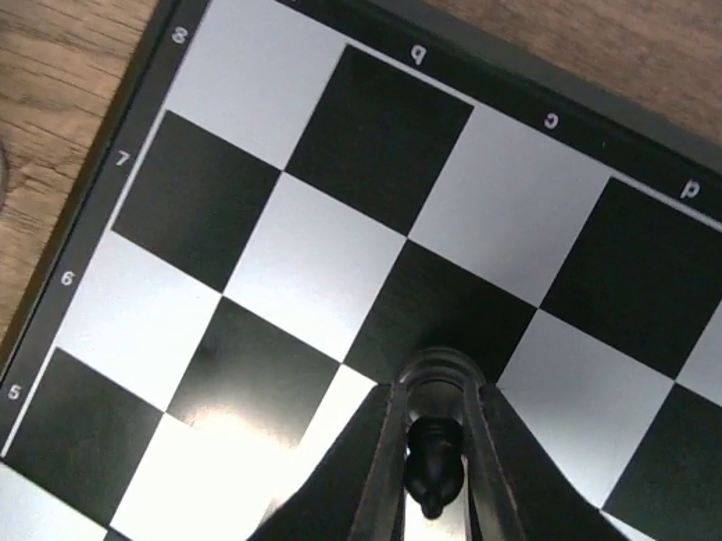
- How far must the end effector travel sideways and vertically to aim directly at the chessboard near (x=333, y=185)?
- Left by 0.022 metres, up by 0.028 metres
- How far forward until the jaws are level with the chessboard near (x=333, y=185)?
- About 0.039 metres
- In a straight line, how far is the black pawn near (x=435, y=470) from the fingertips?
- About 0.017 metres
